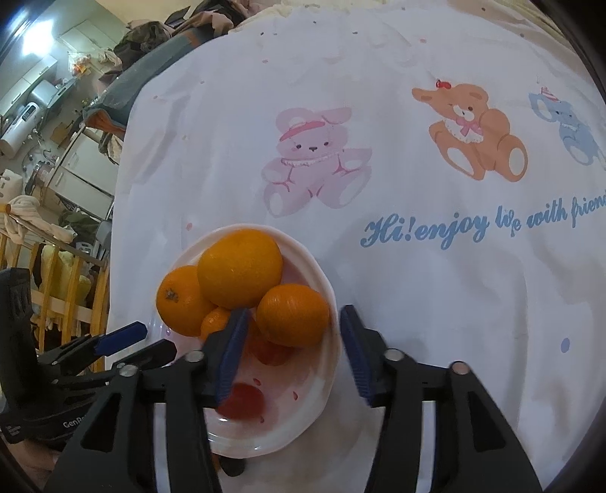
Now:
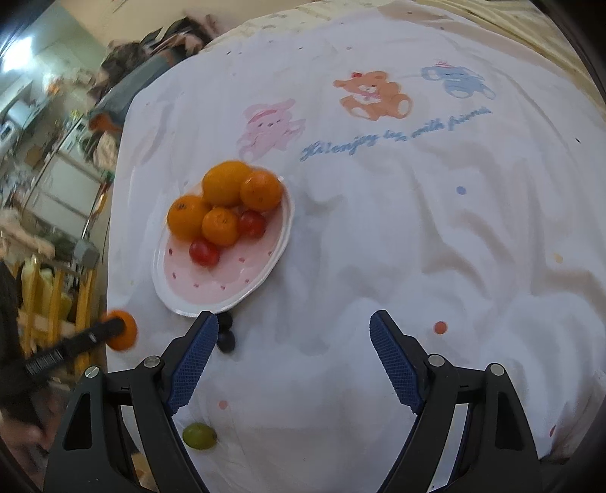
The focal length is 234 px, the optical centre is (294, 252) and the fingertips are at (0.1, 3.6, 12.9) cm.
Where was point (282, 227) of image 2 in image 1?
[321, 377]
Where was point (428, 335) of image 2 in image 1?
out of view
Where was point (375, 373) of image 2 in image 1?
out of view
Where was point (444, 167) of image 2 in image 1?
[558, 298]
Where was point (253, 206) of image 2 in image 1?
[276, 339]
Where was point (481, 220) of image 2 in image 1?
[569, 397]
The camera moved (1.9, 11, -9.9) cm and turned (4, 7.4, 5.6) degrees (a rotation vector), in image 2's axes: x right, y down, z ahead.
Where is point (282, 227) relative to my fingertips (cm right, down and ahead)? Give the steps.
Match in image 1: (321, 377)
Lens distortion: large, but it mostly cancels out here
Corrected for the turn = (321, 377) rotated by (-4, -7.4, -5.6) degrees = (304, 396)
Shift in y = 396 - 227 = 169 px
Pixels from centre = 396 - 252 = 144 px
Depth = (focal length · move down - pixels from centre · move ahead) / shift = (234 · 11 - 144 · (-9.9)) / 169 = (2574 - (-1425.6)) / 169 = 3999.6 / 169 = 23.7 cm
Right of the camera = (x - centre x) · depth / focal length = (282 - 294) · 23.7 / 234 = -1.2 cm
Down from the camera = (y - centre y) · depth / focal length = (227 - 252) · 23.7 / 234 = -2.5 cm
From the fingertips = (right, down, depth) - fingertips = (-1.2, -2.5, 23.7) - (0.1, 3.6, 12.9) = (-1.3, -6.1, 10.8) cm
If I closed now, would that point be between the fingertips? no
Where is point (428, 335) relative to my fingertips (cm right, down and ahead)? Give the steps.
Match in image 1: out of view, so can't triangulate
Estimated depth ≈ 14.7 cm
Right of the camera ≈ 10.1 cm
Down from the camera ≈ 6.3 cm
From the fingertips = (right, down, depth) - fingertips = (10.1, 6.3, 14.7) - (0.1, 3.6, 12.9) = (10.0, 2.7, 1.8) cm
If I closed now, would that point be between the fingertips? no
